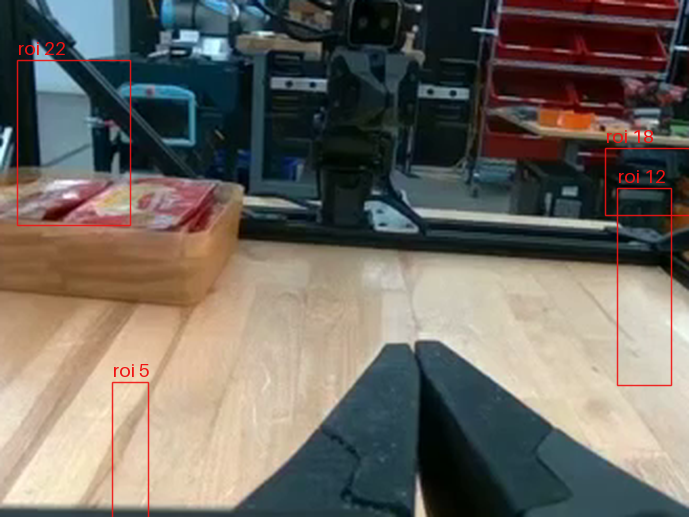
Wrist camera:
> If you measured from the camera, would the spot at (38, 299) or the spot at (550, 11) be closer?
The spot at (38, 299).
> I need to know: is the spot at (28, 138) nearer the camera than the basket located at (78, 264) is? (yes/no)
No.
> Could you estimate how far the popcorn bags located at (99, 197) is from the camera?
24.9in.
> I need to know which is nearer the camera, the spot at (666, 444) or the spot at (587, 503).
The spot at (587, 503).
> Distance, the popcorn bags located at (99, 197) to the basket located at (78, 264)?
3.8in.
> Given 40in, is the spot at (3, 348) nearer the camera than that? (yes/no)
Yes.
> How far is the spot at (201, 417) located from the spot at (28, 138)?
17.6in.
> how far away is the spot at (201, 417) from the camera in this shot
16.5in.
